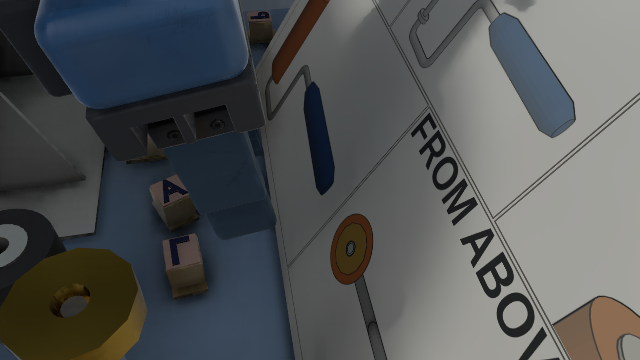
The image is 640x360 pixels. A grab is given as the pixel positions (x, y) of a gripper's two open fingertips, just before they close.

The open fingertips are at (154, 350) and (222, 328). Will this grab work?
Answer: No

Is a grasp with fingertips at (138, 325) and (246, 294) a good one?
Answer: No

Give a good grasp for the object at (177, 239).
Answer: [[150, 281], [222, 264]]

